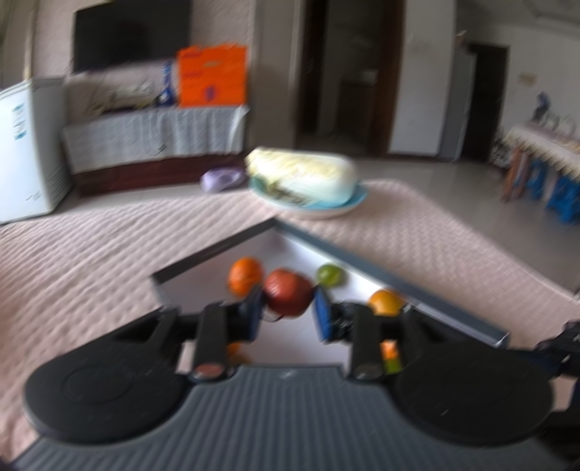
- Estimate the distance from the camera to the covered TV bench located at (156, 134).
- 143.6 centimeters
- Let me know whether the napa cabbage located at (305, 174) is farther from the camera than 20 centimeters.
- Yes
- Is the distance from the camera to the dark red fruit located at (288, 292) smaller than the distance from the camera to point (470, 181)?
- Yes
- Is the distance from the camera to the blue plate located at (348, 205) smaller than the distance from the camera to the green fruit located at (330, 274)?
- No
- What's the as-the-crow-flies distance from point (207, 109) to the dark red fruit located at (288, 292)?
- 159.7 centimeters
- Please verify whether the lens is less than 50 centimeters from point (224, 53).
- No
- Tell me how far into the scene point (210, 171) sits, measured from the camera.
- 161.9 centimeters
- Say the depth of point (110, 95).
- 150.8 centimeters
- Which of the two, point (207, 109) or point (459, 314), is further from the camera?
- Point (207, 109)
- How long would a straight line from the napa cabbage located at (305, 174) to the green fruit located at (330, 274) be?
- 20.8 centimeters
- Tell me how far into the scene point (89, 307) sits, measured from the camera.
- 22.8 centimeters
